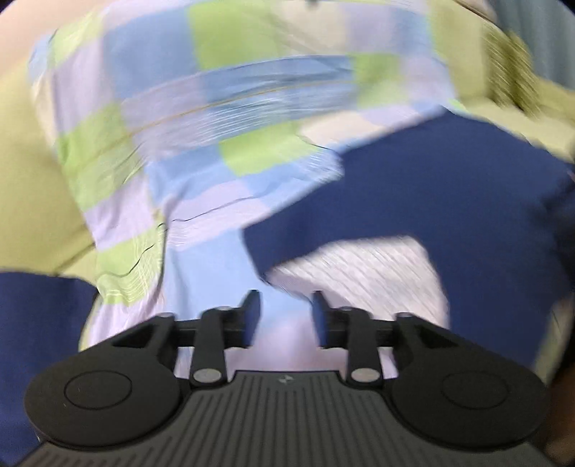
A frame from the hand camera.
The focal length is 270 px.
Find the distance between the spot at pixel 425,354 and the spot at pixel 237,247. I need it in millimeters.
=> 258 mm.
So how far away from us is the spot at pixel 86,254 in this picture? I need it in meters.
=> 0.430 m.
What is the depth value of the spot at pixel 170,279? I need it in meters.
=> 0.273 m.
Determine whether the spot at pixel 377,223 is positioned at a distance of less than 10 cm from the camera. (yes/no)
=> No.
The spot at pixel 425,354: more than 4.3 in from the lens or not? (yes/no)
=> No.
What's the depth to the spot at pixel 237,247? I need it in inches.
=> 12.0 in.
